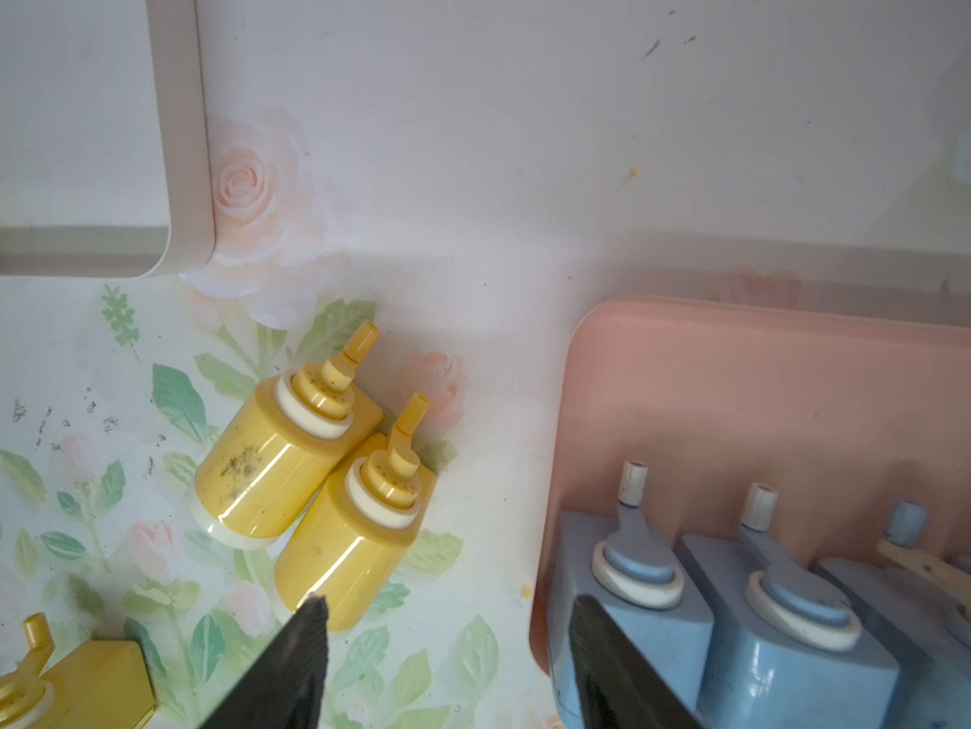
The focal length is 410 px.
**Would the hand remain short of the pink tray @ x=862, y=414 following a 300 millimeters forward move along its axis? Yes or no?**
no

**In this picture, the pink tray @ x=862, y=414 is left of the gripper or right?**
right

